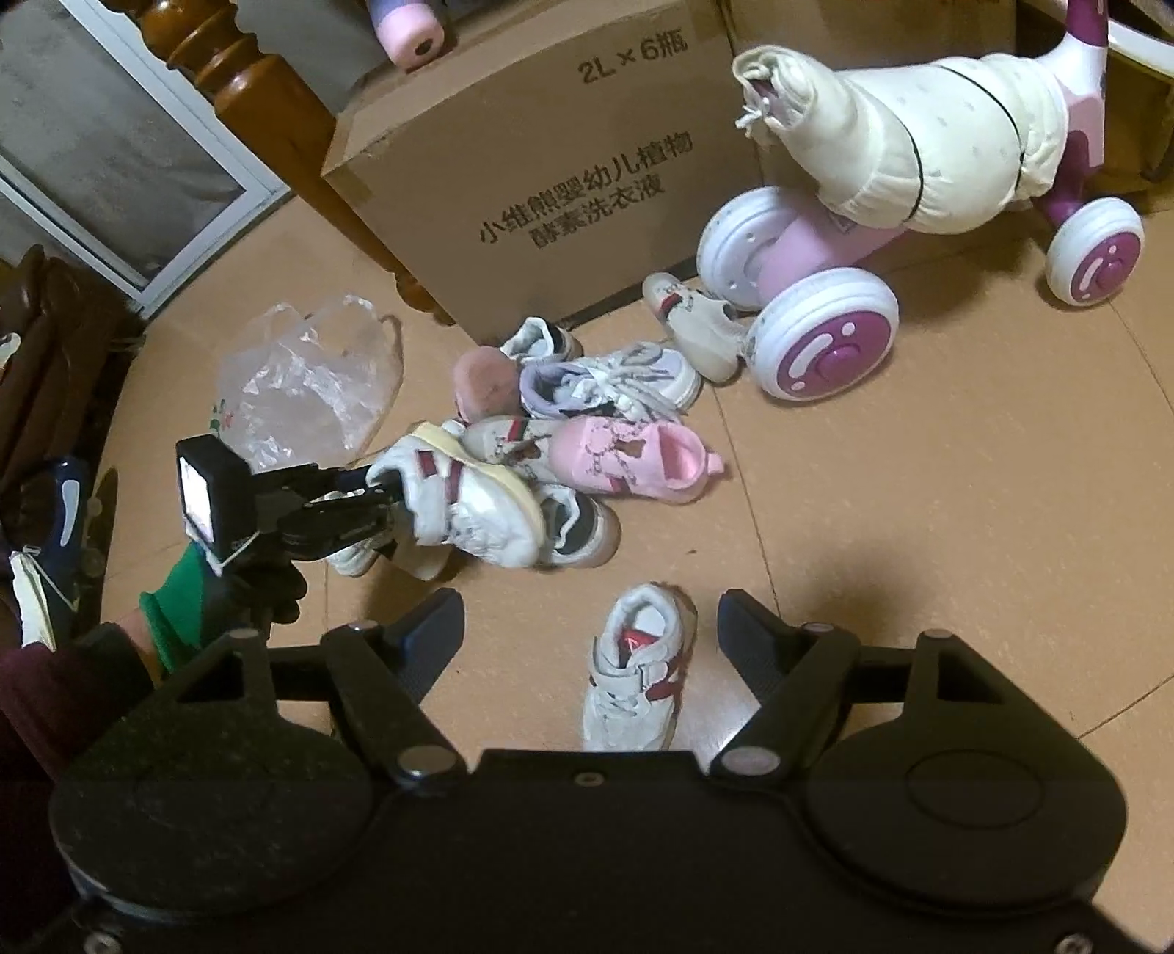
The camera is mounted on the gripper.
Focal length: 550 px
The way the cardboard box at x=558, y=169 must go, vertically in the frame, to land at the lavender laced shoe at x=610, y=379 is down.
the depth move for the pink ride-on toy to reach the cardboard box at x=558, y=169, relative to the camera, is farther
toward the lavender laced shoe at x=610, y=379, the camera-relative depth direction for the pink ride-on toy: farther
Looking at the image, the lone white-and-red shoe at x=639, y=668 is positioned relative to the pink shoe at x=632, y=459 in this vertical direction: down.
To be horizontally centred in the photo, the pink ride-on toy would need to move left.
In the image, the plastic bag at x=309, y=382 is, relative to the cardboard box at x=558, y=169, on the left.
